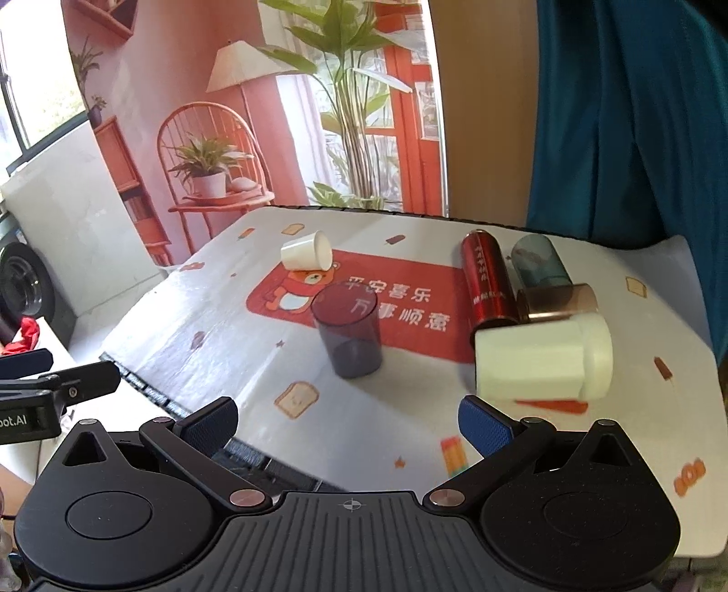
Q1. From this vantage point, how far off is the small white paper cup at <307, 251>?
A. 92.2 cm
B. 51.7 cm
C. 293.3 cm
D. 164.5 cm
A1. B

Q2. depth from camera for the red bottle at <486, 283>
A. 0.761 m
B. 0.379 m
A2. B

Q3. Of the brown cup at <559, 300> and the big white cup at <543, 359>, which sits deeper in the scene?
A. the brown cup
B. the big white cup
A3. A

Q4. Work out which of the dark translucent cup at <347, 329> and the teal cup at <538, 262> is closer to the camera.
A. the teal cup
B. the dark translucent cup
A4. B

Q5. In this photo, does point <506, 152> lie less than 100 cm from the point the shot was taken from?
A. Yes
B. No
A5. A

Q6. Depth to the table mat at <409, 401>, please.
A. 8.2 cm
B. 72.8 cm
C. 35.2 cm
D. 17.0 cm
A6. C

